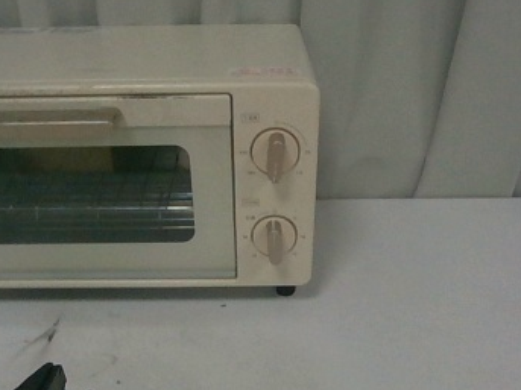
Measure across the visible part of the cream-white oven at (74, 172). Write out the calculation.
Real size: about 23.8 cm
Opposite edges: (73, 28), (76, 285)
Size in pixels = sqrt((76 - 73)^2 + (285 - 28)^2) = 257 px
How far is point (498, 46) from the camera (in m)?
0.577
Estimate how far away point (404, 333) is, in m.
0.510
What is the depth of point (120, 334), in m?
0.509
